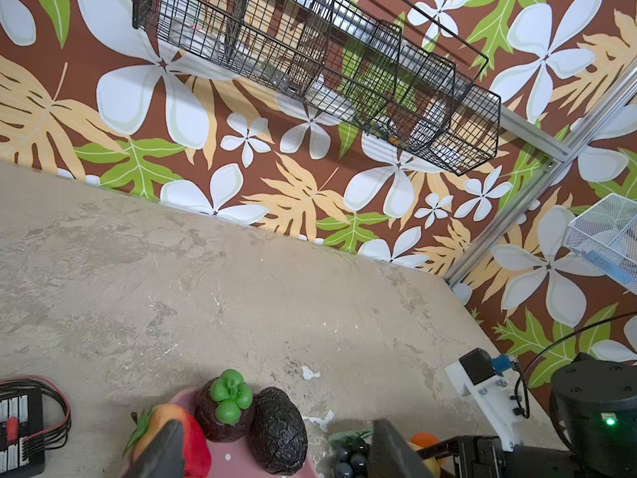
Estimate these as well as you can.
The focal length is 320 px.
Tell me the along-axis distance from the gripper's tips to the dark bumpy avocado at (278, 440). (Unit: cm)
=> Roughly 14.1 cm.
